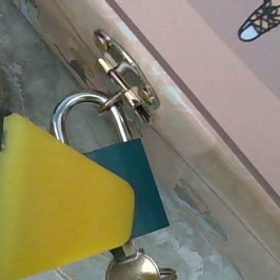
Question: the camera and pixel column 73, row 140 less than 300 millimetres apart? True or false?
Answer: true

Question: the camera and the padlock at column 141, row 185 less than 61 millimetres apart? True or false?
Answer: false

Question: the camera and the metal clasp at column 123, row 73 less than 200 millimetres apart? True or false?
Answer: true

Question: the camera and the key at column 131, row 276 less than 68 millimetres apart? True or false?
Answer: false

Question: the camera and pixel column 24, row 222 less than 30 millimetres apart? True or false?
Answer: false

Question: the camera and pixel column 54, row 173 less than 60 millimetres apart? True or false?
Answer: false

